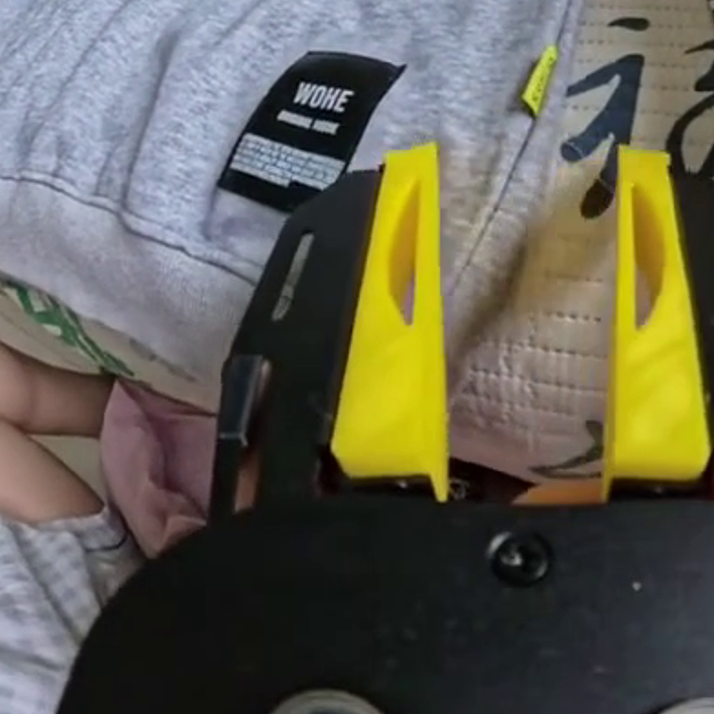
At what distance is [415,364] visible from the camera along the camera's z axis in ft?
0.256

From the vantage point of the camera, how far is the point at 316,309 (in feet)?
0.286

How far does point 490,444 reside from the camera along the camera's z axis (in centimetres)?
19.4

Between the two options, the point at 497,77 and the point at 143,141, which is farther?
the point at 143,141

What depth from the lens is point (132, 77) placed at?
26.7 centimetres

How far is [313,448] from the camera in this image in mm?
74

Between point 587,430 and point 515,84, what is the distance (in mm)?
135

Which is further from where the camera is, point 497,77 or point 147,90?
point 147,90

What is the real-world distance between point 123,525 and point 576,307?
0.595 m

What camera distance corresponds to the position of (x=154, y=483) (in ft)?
1.822

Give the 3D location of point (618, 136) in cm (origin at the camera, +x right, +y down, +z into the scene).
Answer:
(10.1, -8.3, 17.0)

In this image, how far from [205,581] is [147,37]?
324 mm

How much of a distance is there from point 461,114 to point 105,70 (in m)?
0.232

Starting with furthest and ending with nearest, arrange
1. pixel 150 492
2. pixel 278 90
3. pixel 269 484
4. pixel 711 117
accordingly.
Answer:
pixel 150 492
pixel 278 90
pixel 711 117
pixel 269 484

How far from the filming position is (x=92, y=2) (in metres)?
0.336

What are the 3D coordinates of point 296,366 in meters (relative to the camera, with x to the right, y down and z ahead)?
(-0.009, 0.002, 0.082)

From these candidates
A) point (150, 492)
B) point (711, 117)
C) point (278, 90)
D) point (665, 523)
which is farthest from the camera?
point (150, 492)

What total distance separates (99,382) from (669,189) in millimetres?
788

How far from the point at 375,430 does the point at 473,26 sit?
7.74 inches

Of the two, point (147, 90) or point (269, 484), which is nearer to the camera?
point (269, 484)

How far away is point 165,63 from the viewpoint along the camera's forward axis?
261mm

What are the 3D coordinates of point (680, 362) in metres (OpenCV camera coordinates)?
(0.045, 0.003, 0.065)

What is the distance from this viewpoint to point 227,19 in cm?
24.5
